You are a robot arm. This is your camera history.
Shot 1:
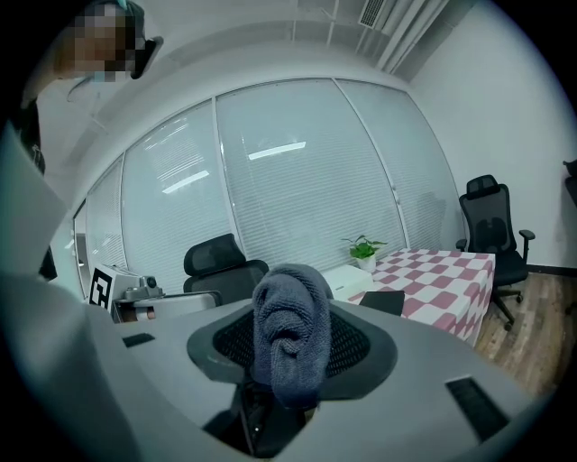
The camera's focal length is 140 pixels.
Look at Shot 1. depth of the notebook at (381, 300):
15 inches
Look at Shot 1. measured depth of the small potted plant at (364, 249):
26 inches
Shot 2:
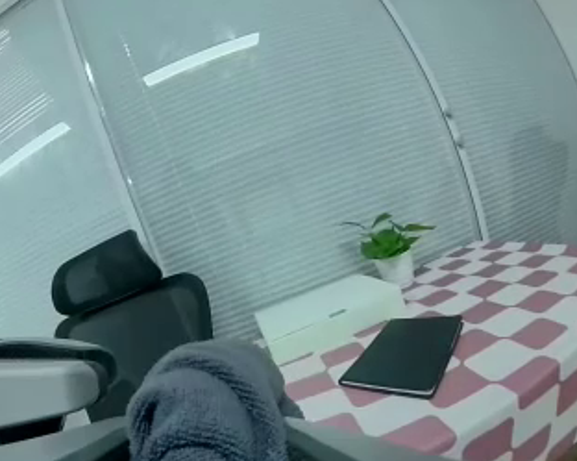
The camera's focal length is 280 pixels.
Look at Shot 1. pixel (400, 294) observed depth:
15 inches
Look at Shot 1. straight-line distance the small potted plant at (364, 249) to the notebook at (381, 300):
13 inches
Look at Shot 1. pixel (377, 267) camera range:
27 inches
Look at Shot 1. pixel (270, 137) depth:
33 inches
